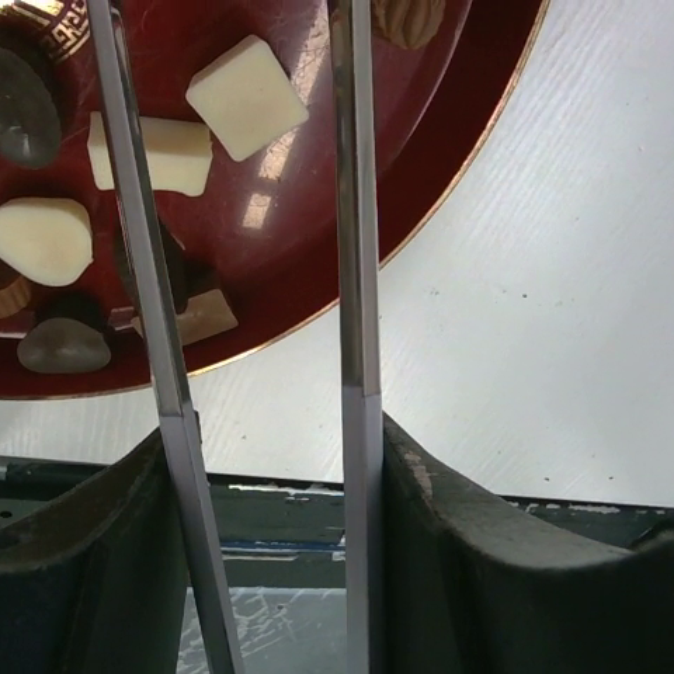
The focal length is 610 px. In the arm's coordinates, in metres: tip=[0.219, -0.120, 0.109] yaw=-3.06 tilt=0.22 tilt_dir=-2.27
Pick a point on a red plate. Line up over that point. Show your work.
Red plate: pixel (254, 228)
Spot straight below the gripper: (239, 216)
Offset right in the image ≈ 0.005 m
Offset up in the image ≈ -0.005 m
Image right, in the arm's axes = (cos(yaw), sin(yaw)) = (cos(-3.06), sin(-3.06)) = (-0.997, -0.082)
Image up, in the arm's axes = (-sin(yaw), cos(yaw)) = (0.082, -0.997)
Move = offset right × image right + offset up × image up = 0.005 × (-0.997, -0.082) + (-0.005) × (0.082, -0.997) = (-0.005, 0.005) m
Target = tip + move = (0.219, -0.120) + (-0.005, 0.005) = (0.214, -0.115) m
Distance to move = √((-0.005)² + 0.005²) = 0.007 m
Lined up to begin with (within 0.02 m)? 0.007 < 0.02, so yes
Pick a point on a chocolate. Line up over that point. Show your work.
Chocolate: pixel (7, 84)
Spot straight below the gripper: (239, 216)
Offset right in the image ≈ -0.062 m
Offset up in the image ≈ 0.056 m
Image right, in the arm's axes = (cos(yaw), sin(yaw)) = (cos(-3.06), sin(-3.06)) = (-0.997, -0.082)
Image up, in the arm's axes = (-sin(yaw), cos(yaw)) = (0.082, -0.997)
Move = offset right × image right + offset up × image up = -0.062 × (-0.997, -0.082) + 0.056 × (0.082, -0.997) = (0.066, -0.051) m
Target = tip + move = (0.219, -0.120) + (0.066, -0.051) = (0.285, -0.171) m
Distance to move = √(0.066² + (-0.051)²) = 0.083 m
Lined up to begin with (within 0.02 m)? 0.083 ≥ 0.02, so no
